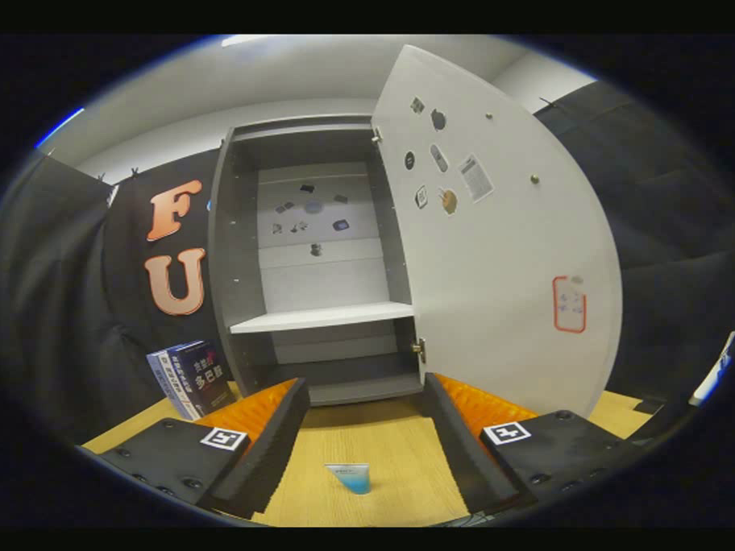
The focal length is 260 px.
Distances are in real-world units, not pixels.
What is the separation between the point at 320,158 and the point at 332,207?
0.675 feet

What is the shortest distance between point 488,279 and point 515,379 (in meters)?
0.143

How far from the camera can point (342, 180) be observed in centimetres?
83.6

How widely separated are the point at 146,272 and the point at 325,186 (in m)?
0.847

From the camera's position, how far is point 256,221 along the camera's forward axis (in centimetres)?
76.9

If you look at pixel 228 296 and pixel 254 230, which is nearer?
pixel 228 296

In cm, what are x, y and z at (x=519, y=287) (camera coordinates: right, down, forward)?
(15.8, 1.2, 24.2)

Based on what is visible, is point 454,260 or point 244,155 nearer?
point 454,260

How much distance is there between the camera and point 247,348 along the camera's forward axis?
0.534 metres

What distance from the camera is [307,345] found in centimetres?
79.9

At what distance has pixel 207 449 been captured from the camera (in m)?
0.052

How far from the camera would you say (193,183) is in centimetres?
89.4

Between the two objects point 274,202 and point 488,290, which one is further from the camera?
point 274,202

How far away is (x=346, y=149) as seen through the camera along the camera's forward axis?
2.476ft

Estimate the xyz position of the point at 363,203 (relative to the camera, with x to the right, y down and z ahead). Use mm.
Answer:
(-11, -271, 836)

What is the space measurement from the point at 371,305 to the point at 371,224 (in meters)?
0.304

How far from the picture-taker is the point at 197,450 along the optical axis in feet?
0.163
